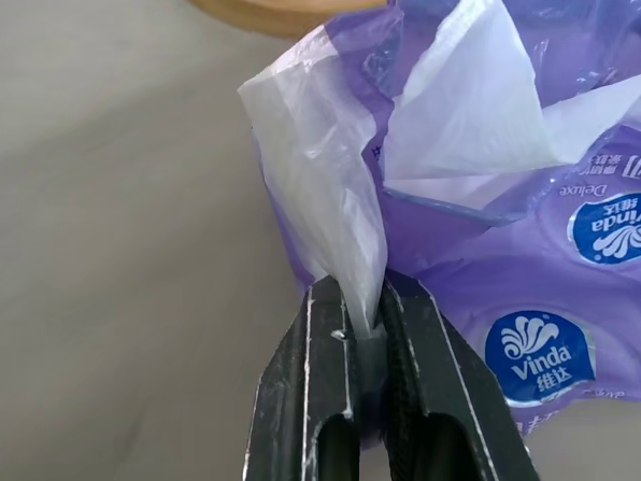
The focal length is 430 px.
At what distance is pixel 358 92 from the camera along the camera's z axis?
0.09 meters

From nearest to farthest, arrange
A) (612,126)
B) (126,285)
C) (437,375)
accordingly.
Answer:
(437,375) < (612,126) < (126,285)

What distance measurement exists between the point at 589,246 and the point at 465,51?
61 mm

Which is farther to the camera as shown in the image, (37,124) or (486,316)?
(37,124)

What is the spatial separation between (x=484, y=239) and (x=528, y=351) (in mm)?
30

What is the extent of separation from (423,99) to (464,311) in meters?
0.05

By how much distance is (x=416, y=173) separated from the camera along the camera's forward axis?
0.09m

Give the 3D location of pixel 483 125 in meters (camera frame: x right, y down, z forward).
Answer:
(0.032, -0.023, 0.084)

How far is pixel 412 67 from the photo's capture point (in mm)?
88

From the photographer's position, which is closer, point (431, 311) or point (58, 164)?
point (431, 311)

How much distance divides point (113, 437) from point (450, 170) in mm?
96

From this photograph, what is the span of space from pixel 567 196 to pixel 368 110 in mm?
60

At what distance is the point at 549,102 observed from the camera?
0.321 feet

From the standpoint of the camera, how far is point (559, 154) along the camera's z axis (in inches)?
3.49

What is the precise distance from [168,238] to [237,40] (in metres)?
0.09

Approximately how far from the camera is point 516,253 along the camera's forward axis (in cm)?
10.1

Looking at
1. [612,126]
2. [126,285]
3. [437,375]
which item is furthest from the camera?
[126,285]

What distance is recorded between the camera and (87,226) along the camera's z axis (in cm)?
12.3

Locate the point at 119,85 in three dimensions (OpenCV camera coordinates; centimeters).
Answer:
(-7.1, -5.5, 14.9)

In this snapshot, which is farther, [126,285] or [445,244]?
[126,285]

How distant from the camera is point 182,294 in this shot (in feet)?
0.38

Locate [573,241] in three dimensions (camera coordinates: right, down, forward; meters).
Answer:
(0.063, 0.000, 0.106)

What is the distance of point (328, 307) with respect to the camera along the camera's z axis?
7.2 centimetres
